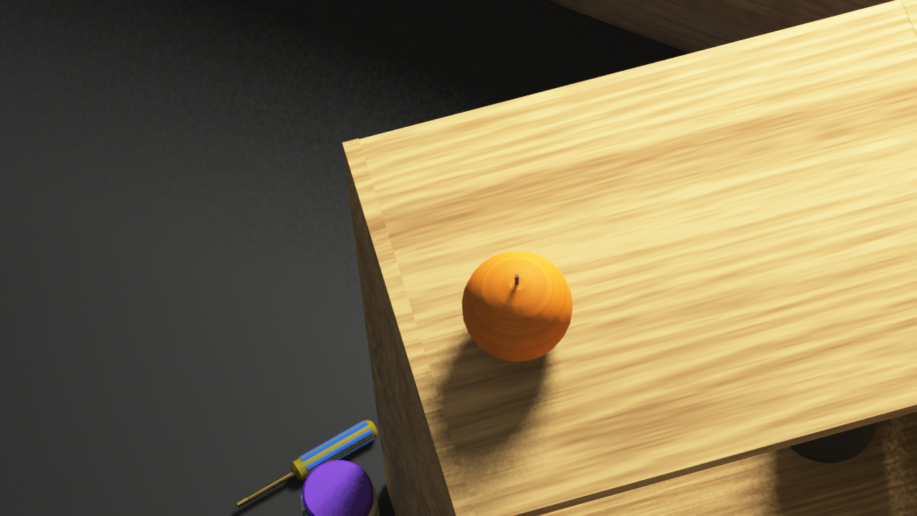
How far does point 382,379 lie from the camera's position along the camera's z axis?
77.71 inches

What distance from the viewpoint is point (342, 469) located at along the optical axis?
2173 mm

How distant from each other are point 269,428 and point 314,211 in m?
0.21

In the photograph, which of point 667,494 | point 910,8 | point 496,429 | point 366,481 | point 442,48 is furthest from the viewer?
point 442,48

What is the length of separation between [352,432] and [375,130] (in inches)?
11.86

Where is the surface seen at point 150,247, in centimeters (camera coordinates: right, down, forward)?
(-26.9, -0.9, 237.5)

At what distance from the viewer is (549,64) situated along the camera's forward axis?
2450 millimetres

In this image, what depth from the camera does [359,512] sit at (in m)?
2.15

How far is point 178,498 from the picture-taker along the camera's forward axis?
7.436 feet

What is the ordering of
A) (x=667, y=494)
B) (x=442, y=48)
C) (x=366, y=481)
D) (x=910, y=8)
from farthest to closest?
(x=442, y=48)
(x=366, y=481)
(x=667, y=494)
(x=910, y=8)

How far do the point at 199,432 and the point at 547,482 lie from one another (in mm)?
702

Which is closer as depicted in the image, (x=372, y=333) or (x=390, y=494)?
(x=372, y=333)

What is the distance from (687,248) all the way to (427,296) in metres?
0.17

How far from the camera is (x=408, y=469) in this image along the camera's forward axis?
1946 mm

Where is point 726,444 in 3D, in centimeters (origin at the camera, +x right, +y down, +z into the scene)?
(16.3, 11.4, 165.5)

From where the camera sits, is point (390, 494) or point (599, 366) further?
point (390, 494)

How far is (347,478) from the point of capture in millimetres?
2169

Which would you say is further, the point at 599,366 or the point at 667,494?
the point at 667,494

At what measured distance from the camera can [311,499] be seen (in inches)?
85.10

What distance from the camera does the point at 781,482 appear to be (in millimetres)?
1945

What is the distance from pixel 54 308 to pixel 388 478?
352 mm

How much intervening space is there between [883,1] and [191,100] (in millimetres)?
625

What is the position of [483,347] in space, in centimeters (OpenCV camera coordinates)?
(1.5, 5.5, 165.8)
